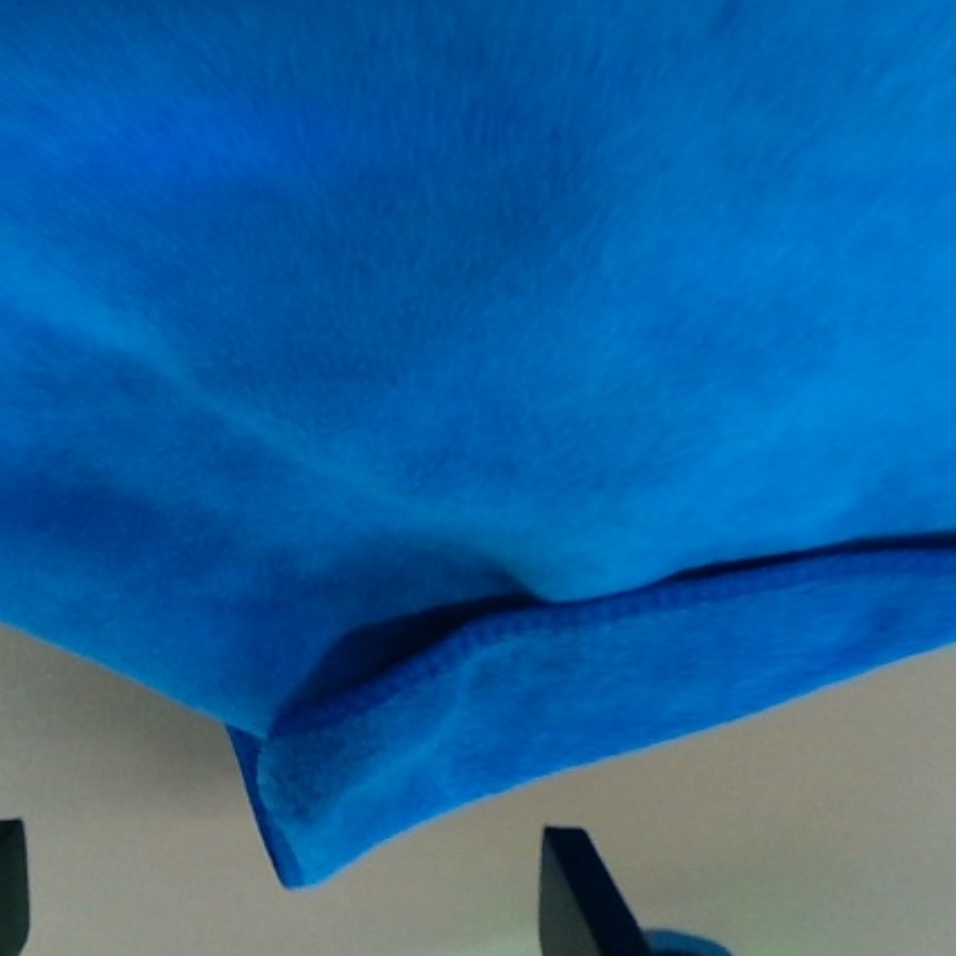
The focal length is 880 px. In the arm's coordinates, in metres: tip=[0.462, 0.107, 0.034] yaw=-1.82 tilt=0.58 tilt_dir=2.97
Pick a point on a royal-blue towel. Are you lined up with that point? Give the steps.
Royal-blue towel: at (491, 385)
Going straight down, the gripper lands at: (289, 745)
Offset right in the image ≈ 0.037 m
Offset up in the image ≈ 0.077 m
Image right, in the arm's axes = (cos(yaw), sin(yaw)) = (cos(-1.82), sin(-1.82)) = (-0.247, -0.969)
Image up, in the arm's axes = (-sin(yaw), cos(yaw)) = (0.969, -0.247)
Move = offset right × image right + offset up × image up = 0.037 × (-0.247, -0.969) + 0.077 × (0.969, -0.247) = (0.065, -0.055) m
Goal = tip + move = (0.462, 0.107) + (0.065, -0.055) = (0.527, 0.052) m
Length of the move = √(0.065² + (-0.055)²) = 0.085 m
Lined up (within 0.02 m)? 0.085 ≥ 0.02, so no
